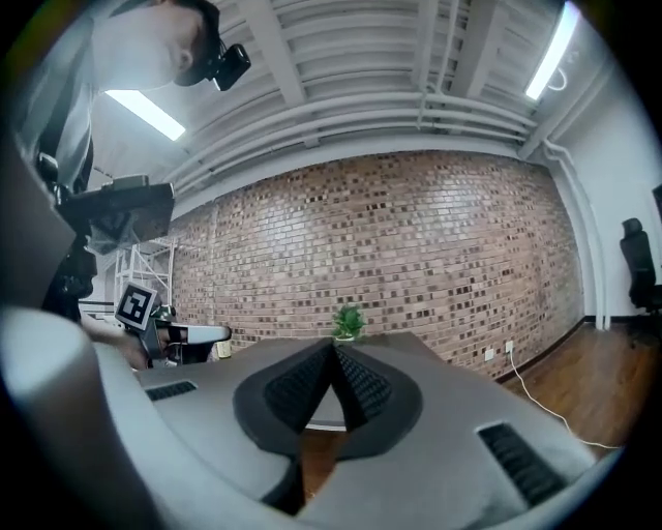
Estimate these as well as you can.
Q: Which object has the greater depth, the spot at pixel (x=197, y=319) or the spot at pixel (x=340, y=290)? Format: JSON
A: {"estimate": "spot at pixel (x=197, y=319)"}
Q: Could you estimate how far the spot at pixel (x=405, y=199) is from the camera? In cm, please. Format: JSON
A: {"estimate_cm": 120.9}
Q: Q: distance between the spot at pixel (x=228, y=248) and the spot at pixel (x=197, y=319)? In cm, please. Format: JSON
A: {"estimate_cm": 92.8}
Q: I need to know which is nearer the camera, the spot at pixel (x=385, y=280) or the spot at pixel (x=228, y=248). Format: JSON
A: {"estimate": "spot at pixel (x=385, y=280)"}
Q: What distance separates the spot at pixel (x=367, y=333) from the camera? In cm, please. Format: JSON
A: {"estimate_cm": 109.0}
